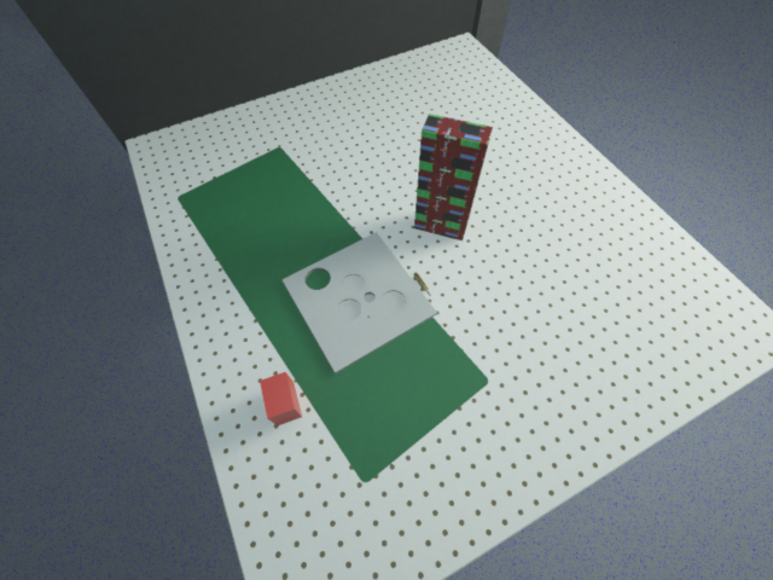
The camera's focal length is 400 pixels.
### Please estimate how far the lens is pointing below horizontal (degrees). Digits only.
61

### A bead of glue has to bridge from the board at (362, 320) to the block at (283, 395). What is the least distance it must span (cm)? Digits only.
6.1

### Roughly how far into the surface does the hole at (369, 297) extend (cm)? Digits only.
0.7

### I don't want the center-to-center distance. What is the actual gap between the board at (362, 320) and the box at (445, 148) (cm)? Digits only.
6.7

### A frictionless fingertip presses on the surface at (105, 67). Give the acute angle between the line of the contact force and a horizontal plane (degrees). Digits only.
0

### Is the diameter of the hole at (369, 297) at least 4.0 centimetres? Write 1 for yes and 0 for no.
0

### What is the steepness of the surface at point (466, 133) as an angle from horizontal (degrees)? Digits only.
2

